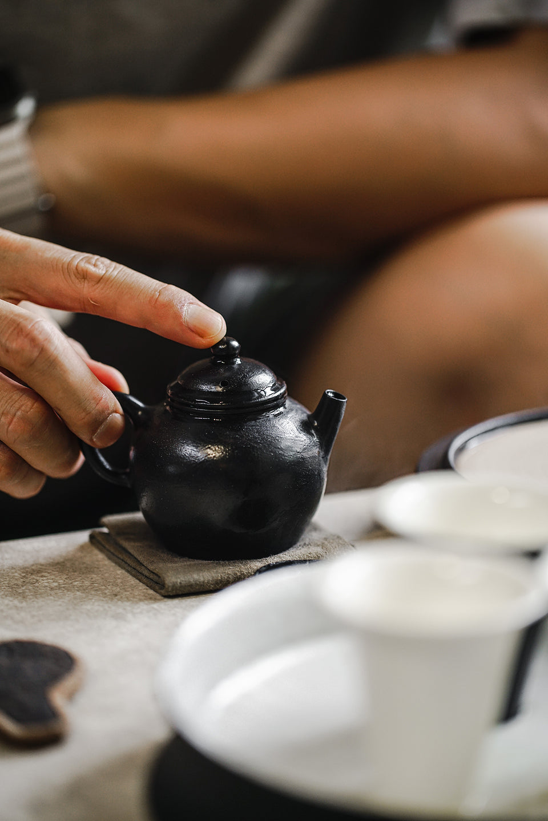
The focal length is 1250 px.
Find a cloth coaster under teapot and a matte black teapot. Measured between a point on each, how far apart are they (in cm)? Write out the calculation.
Cloth coaster under teapot: pixel (188, 571), depth ≈ 44.7 cm
Matte black teapot: pixel (228, 460), depth ≈ 43.7 cm
Difference in the image plane ≈ 4.3 cm
Depth difference = 44.7 - 43.7 = 1.0 cm
Straight-line distance = √(difference in the image plane² + depth difference²) = √(4.3² + 1.0²) = 4.4 cm
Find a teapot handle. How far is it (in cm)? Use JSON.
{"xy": [97, 455], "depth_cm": 48.0}
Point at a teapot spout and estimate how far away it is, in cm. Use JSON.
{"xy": [329, 420], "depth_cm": 46.9}
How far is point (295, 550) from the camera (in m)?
0.465
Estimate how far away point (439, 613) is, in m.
0.311
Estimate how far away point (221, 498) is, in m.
0.439
